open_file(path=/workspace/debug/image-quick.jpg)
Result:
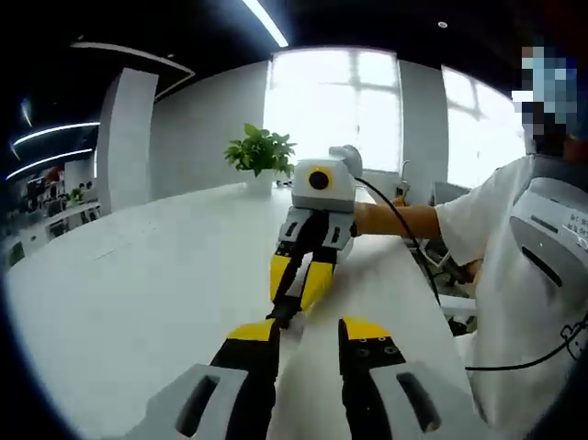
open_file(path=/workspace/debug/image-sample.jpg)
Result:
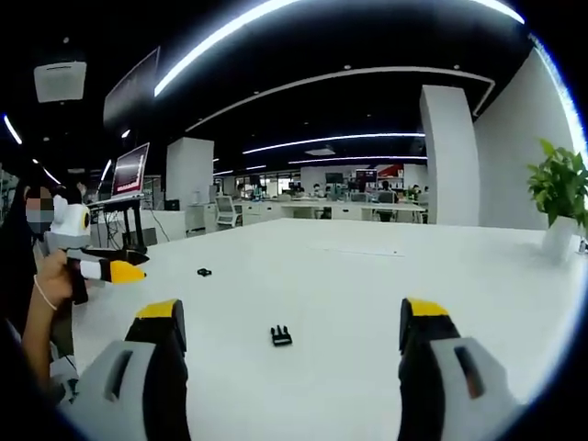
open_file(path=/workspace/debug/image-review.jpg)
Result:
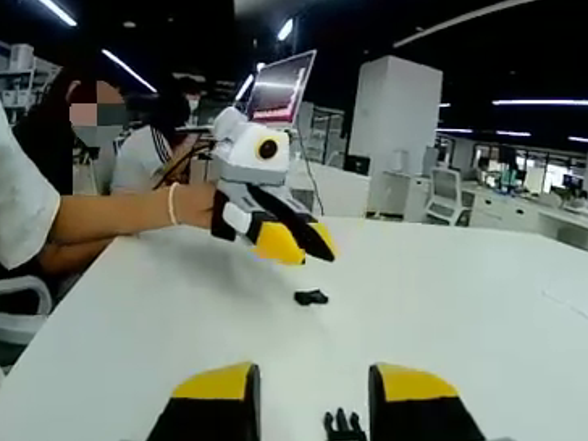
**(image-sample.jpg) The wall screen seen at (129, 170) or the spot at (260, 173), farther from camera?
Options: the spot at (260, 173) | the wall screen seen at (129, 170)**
the spot at (260, 173)

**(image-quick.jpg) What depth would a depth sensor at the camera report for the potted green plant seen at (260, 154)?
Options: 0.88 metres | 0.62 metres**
0.88 metres

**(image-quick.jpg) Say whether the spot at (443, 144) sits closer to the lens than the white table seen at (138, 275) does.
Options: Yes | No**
No

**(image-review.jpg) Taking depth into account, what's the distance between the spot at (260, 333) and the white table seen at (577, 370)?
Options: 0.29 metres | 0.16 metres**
0.29 metres

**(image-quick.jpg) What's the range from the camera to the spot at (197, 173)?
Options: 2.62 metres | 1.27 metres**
2.62 metres

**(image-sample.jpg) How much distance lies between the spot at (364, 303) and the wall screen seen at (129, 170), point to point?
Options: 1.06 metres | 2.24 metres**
1.06 metres

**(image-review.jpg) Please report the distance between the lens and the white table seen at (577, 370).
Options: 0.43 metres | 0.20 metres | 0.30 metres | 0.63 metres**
0.20 metres

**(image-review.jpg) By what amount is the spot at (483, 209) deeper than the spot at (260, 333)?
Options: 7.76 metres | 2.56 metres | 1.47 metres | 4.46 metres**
2.56 metres

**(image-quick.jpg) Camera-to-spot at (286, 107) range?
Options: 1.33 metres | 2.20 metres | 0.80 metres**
2.20 metres

